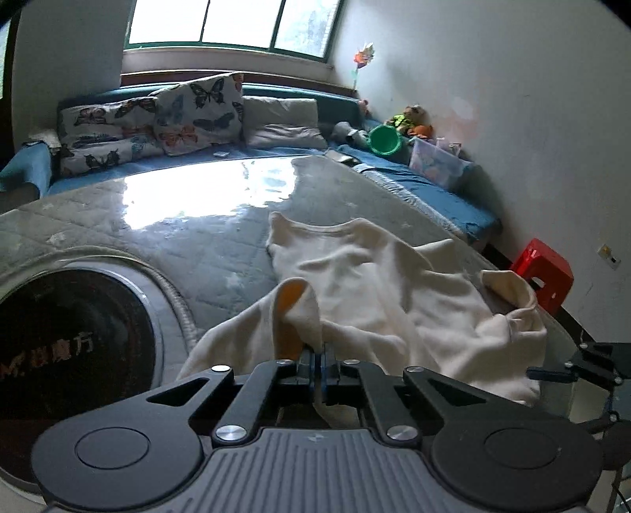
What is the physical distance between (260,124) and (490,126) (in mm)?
1583

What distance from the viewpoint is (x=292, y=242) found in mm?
363

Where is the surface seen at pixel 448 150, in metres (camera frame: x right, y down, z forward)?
(0.870, -0.859, 1.700)

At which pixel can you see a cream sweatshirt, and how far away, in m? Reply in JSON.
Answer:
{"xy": [374, 292], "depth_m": 0.318}

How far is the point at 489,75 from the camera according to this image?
143.4cm

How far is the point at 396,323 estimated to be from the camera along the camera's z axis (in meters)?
0.279

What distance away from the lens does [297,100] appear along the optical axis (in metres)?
1.816

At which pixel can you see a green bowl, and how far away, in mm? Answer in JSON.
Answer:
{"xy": [384, 140], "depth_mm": 2017}

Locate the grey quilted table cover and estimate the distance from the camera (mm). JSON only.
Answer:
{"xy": [157, 236], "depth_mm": 315}

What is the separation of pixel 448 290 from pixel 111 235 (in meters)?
0.432

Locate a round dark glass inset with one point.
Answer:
(71,339)

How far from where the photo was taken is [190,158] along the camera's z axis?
1347 millimetres

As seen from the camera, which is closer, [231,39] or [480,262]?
[480,262]

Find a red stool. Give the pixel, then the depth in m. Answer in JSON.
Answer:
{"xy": [544, 272], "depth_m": 1.116}

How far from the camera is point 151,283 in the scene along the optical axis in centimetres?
26.3

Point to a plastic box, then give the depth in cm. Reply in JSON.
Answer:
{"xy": [434, 161], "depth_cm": 178.3}

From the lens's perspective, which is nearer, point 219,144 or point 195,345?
point 195,345

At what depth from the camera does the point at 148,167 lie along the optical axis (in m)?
1.179

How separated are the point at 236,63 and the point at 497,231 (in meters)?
2.515

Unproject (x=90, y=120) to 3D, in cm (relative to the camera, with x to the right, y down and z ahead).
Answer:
(-122.2, -84.5, 103.7)

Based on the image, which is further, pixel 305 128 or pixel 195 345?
pixel 305 128

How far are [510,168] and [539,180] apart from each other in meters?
0.230

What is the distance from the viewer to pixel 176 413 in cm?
6.5
